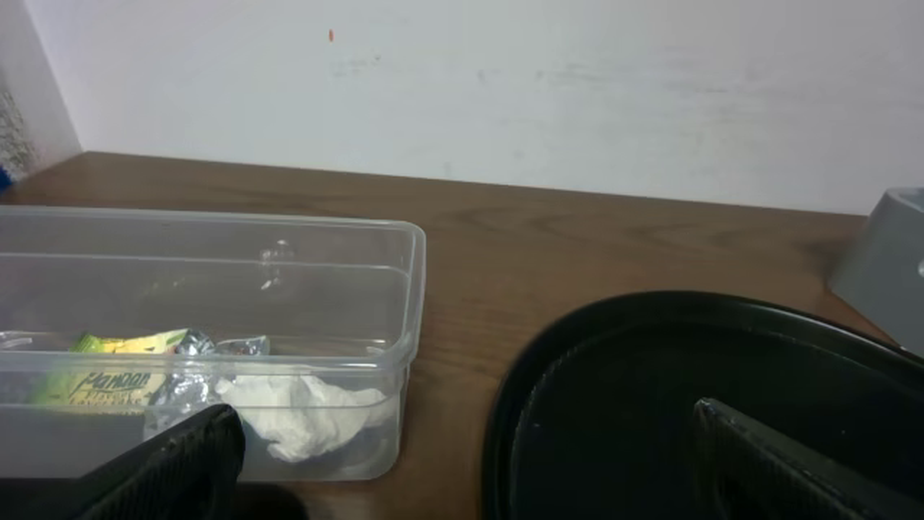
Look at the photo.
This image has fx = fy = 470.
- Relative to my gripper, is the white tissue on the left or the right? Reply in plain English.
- Compared with the jaws, the white tissue is off to the left.
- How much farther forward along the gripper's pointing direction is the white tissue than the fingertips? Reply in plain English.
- The forward offset of the white tissue from the gripper's fingertips along the gripper's pointing direction is 0.113 m.
